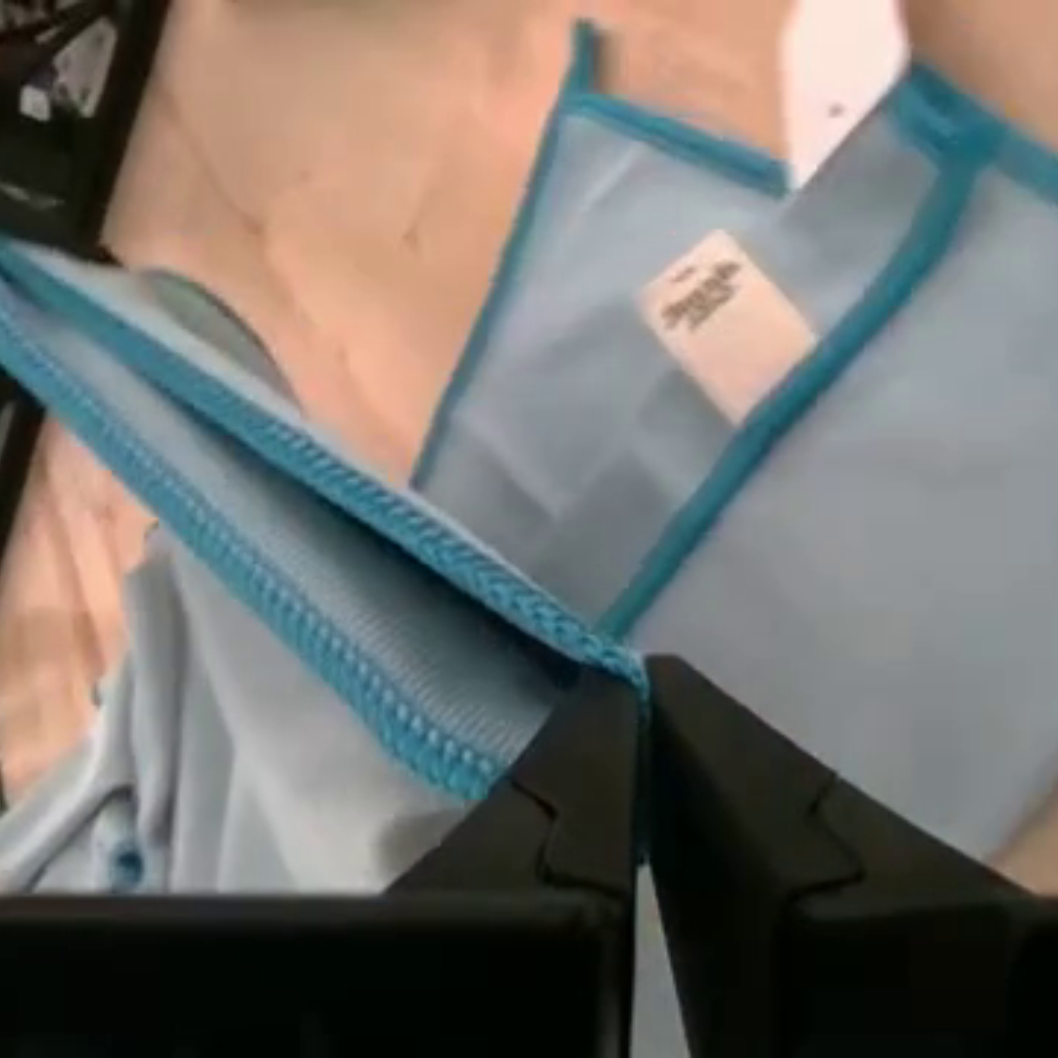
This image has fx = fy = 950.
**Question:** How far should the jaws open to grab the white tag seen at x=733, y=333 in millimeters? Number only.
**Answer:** 24

